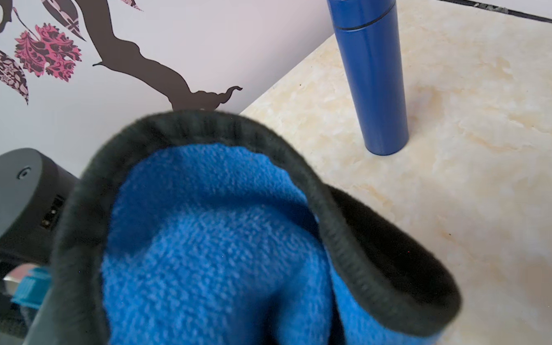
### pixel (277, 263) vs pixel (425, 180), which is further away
That would be pixel (425, 180).

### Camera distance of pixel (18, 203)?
I'd say 15.1 cm.

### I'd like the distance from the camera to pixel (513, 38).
About 44.2 cm.

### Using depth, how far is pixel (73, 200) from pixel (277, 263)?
They're about 5.0 cm apart.

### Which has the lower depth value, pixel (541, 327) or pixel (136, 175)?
Going with pixel (136, 175).

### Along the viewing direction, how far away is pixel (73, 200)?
About 6.7 cm.

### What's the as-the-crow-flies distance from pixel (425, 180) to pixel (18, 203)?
Approximately 42.8 cm.

